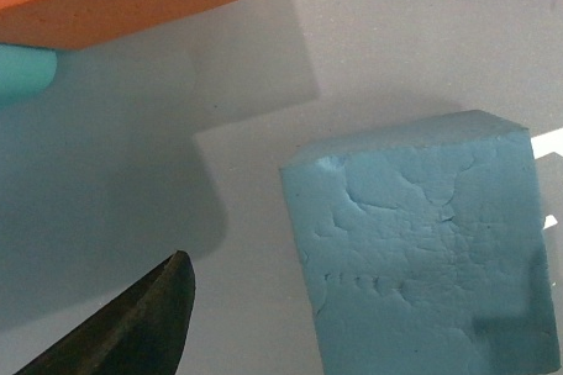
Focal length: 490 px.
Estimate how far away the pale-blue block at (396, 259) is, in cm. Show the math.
True size ≈ 5.4 cm
Endpoints: (304, 273), (544, 237)
Size in pixels = √((544 - 304)² + (273 - 237)²) = 243 px
Distance from the camera = focal length × true size / size in pixels = 490 × 5.4 / 243 = 10.9 cm
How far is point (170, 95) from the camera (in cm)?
17.2
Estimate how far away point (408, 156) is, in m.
0.108
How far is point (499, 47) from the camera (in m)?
0.163
